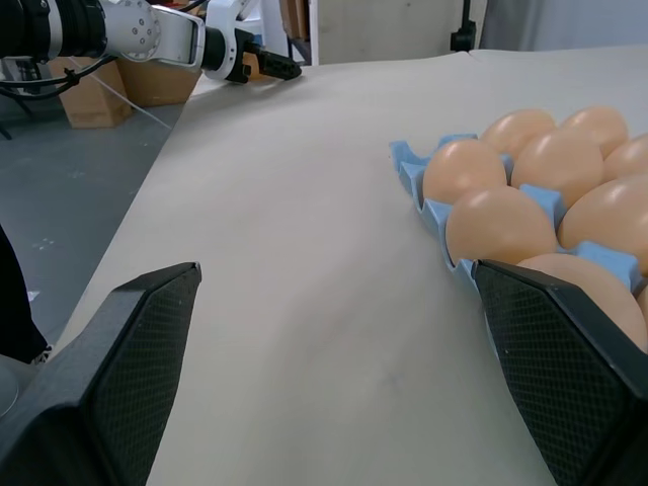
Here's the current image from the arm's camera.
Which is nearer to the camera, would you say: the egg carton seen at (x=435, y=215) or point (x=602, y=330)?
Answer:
point (x=602, y=330)
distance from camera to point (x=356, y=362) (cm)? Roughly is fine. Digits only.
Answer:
16
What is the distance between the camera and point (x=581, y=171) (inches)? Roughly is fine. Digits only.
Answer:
8
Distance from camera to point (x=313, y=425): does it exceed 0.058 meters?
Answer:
Yes
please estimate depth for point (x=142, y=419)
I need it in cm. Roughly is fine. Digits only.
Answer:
7
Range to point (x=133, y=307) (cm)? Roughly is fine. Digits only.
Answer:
7
